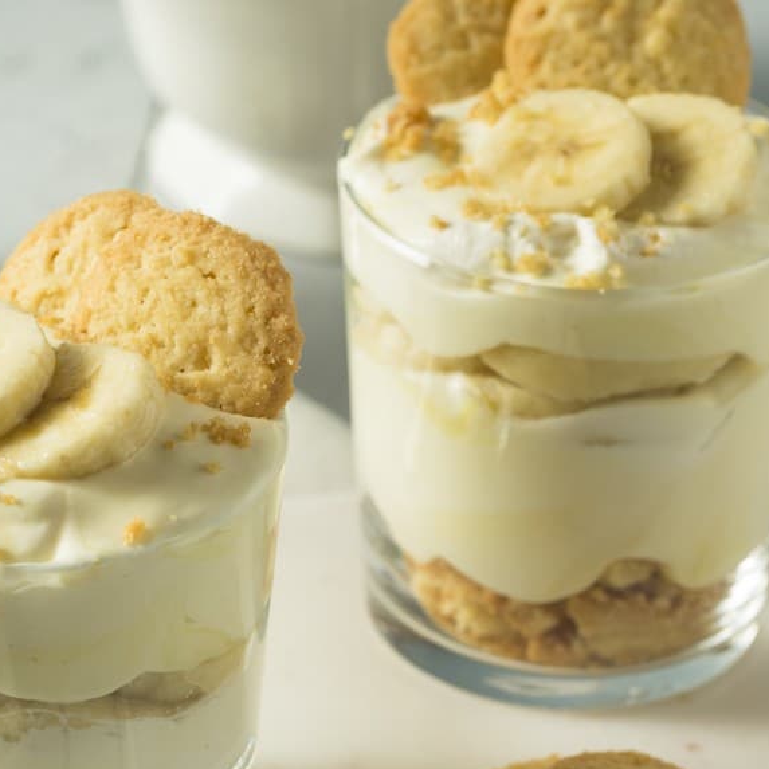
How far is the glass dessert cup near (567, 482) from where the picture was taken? 57.7 cm
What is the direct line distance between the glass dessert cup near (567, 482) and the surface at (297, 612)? 7.2 cm
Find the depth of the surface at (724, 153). 56.6 cm
